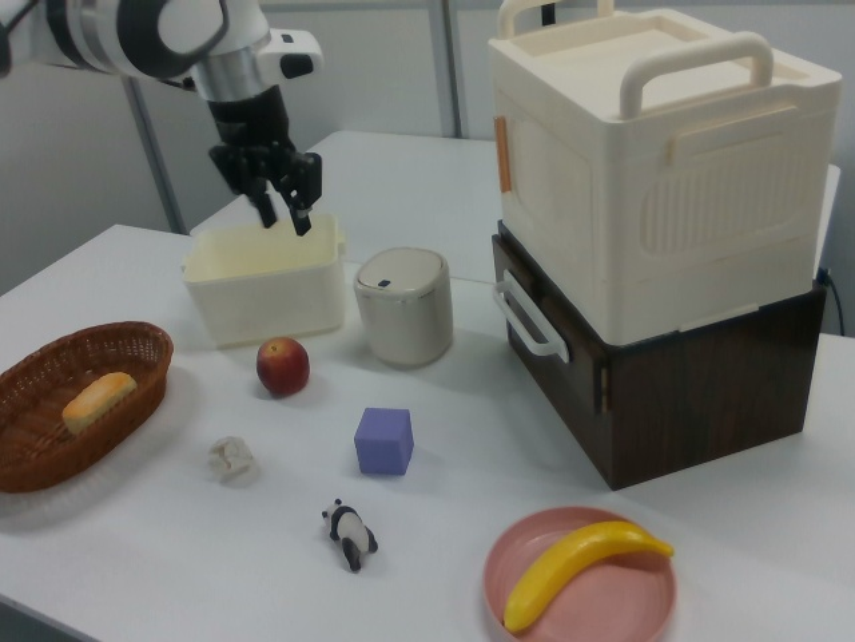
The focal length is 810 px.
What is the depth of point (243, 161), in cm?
87.3
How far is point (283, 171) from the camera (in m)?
0.869
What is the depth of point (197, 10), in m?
0.691
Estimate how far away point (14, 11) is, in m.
0.690
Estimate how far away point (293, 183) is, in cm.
88.8
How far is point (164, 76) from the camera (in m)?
0.706
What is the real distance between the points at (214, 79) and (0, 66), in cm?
18.3
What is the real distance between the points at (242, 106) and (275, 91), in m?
0.039
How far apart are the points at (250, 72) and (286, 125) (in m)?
0.078
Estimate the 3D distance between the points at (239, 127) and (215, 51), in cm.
8.3
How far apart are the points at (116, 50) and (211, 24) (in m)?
0.084
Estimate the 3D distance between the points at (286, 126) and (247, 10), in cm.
12.7
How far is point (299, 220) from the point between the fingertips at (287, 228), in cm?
3.7
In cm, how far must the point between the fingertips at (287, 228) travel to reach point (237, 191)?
7.0
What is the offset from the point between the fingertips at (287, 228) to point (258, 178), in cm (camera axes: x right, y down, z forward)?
-2.4, -4.9, -4.7
